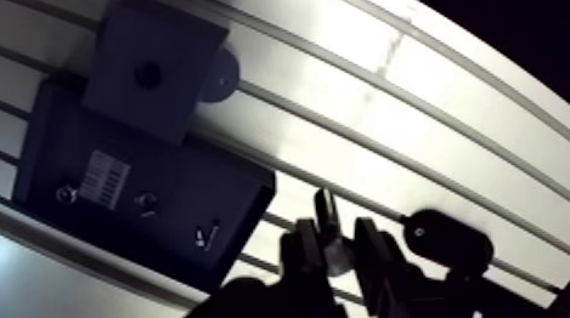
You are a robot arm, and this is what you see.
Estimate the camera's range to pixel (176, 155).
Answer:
Depth: 15.0 in.
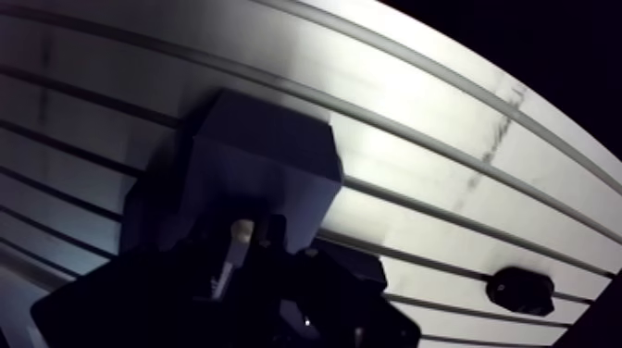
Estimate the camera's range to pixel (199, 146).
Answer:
Depth: 6.4 in.
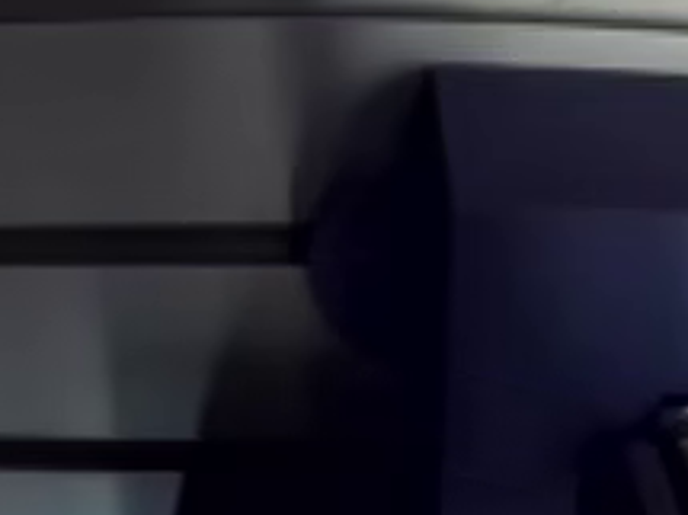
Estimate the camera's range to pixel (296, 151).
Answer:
Depth: 9.2 in.
